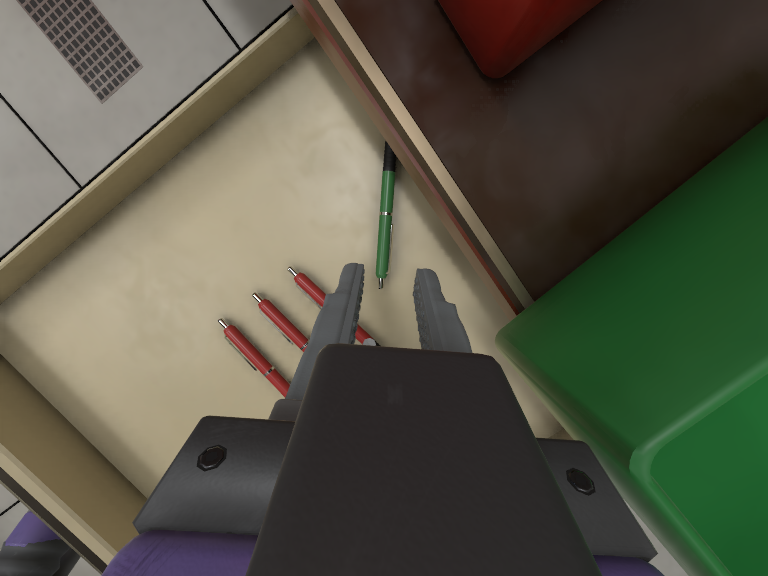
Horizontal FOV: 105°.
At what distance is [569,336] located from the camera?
0.114m

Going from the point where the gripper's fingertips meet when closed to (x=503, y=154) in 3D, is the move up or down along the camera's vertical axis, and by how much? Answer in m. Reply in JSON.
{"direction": "up", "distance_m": 0.059}

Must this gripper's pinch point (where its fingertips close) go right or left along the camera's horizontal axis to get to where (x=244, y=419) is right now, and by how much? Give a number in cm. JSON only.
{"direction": "left", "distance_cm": 3.1}

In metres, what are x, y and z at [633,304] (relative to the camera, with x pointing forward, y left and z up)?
(0.104, -0.088, -0.006)

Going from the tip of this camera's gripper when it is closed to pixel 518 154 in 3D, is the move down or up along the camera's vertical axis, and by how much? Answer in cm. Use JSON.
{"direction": "up", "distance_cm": 5.9}

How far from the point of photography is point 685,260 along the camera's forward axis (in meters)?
0.103

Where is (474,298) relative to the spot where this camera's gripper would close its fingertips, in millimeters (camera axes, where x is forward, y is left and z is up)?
(78, -73, -14)

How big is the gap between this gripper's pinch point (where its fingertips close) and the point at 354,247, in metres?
0.080

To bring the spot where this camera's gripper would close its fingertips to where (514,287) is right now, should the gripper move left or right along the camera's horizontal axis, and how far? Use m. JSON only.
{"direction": "right", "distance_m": 0.065}

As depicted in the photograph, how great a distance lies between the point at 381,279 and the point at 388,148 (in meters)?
0.098

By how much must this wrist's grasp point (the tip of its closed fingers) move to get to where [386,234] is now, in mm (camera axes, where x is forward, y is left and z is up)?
(59, 1, 36)

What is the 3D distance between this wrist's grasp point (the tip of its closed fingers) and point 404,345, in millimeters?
101

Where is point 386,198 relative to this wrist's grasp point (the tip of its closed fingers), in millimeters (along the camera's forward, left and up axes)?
(54, 1, 62)

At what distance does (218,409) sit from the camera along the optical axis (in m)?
0.261

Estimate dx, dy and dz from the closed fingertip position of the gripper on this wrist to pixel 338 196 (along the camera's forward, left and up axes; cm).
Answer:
(6.3, 3.9, 6.7)

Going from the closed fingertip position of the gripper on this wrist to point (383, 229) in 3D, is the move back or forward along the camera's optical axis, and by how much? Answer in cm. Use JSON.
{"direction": "forward", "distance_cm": 5.8}

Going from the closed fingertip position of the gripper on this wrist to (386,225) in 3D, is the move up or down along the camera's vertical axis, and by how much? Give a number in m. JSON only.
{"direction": "up", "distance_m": 0.043}

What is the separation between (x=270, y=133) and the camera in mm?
224
